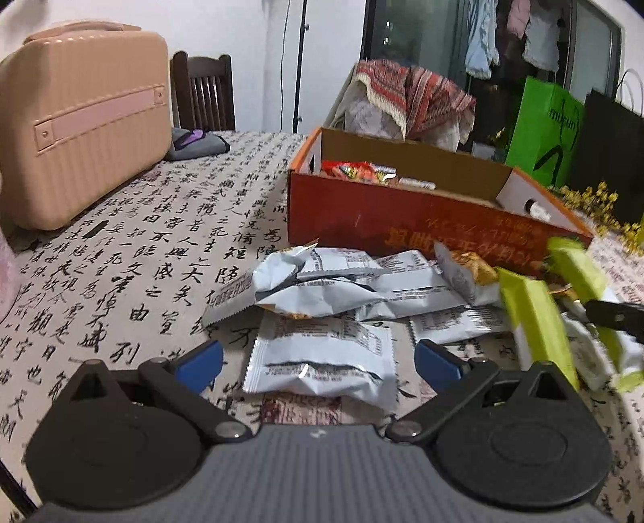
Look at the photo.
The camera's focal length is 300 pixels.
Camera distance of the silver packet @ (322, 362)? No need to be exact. 15 centimetres.
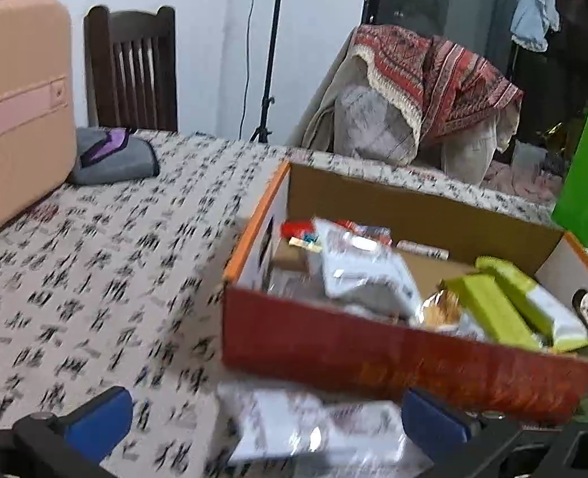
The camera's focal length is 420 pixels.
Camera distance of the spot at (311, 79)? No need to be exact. 172 centimetres.
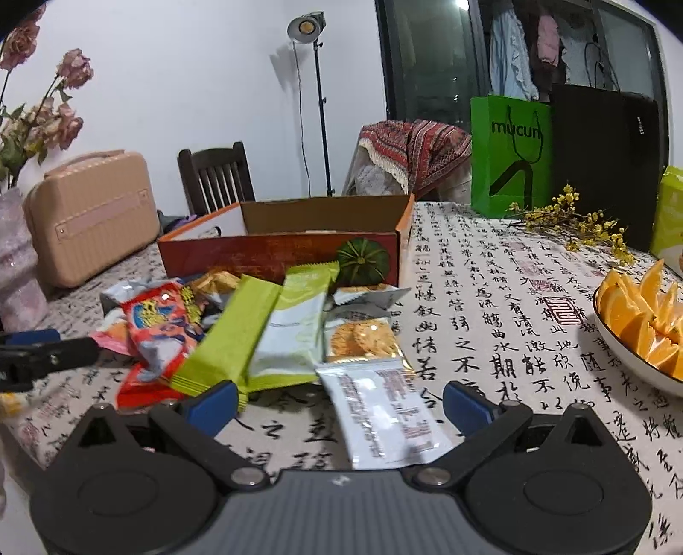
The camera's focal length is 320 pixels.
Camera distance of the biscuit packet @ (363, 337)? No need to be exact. 24 centimetres.
